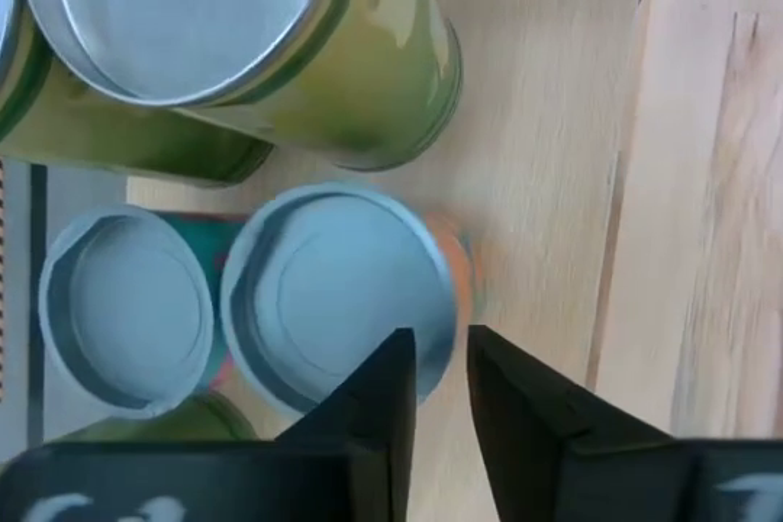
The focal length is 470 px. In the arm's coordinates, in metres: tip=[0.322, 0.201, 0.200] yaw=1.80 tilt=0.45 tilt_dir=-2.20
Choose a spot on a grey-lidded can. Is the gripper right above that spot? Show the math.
Grey-lidded can: at (351, 268)
Going straight down, the gripper lands at: (439, 347)
Error right in the picture ≈ -0.021 m
Error up in the picture ≈ 0.018 m
Picture right, in the arm's axes = (cos(yaw), sin(yaw)) = (cos(1.80), sin(1.80)) = (-0.227, 0.974)
Picture up, in the arm's axes = (-sin(yaw), cos(yaw)) = (-0.974, -0.227)
Move = error right · picture right + error up · picture up = -0.021 · (-0.227, 0.974) + 0.018 · (-0.974, -0.227) = (-0.013, -0.025) m
Goal = tip + move = (0.322, 0.201) + (-0.013, -0.025) = (0.309, 0.176) m
Distance to move = √((-0.013)² + (-0.025)²) = 0.028 m
Lined up (within 0.02 m)? 0.028 ≥ 0.02, so no
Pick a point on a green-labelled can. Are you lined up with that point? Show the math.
Green-labelled can: at (135, 342)
Going straight down, the gripper lands at: (439, 347)
Error right in the picture ≈ -0.093 m
Error up in the picture ≈ -0.004 m
Picture right, in the arm's axes = (cos(yaw), sin(yaw)) = (cos(1.80), sin(1.80)) = (-0.227, 0.974)
Picture up, in the arm's axes = (-sin(yaw), cos(yaw)) = (-0.974, -0.227)
Move = error right · picture right + error up · picture up = -0.093 · (-0.227, 0.974) + (-0.004) · (-0.974, -0.227) = (0.025, -0.090) m
Goal = tip + move = (0.322, 0.201) + (0.025, -0.090) = (0.347, 0.111) m
Distance to move = √(0.025² + (-0.090)²) = 0.093 m
Lined up (within 0.02 m)? 0.093 ≥ 0.02, so no
